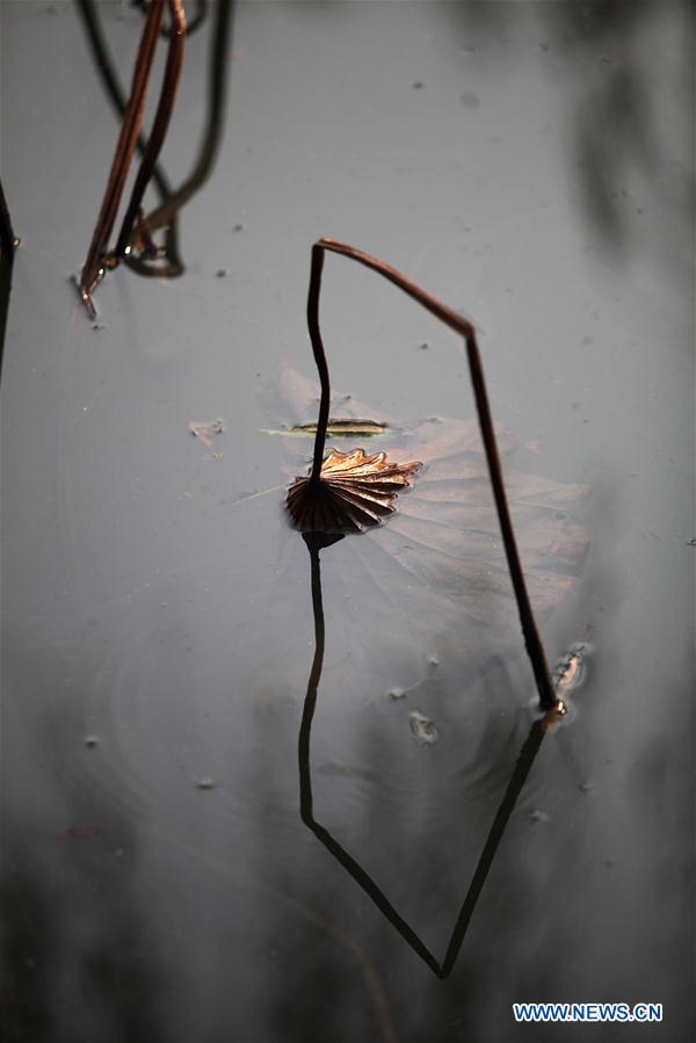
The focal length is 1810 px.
Prompt: What's the distance from my viewpoint to the bent lotus stem @ (481, 415)? [m] Answer in JSON.
Response: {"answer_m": 1.3}

Prompt: Between pixel (647, 624) and the bent lotus stem @ (481, 415), how far is it? [m] Answer in JSON.
Response: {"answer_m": 0.3}

Prompt: Tell me how far into the scene pixel (688, 679) sits, measured from the camera. [m] Answer in JSON.
Response: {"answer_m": 1.5}

Prompt: I'm wondering how far pixel (88, 616) is from pixel (548, 564). [m] Answer in JSON.
Response: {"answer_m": 0.4}

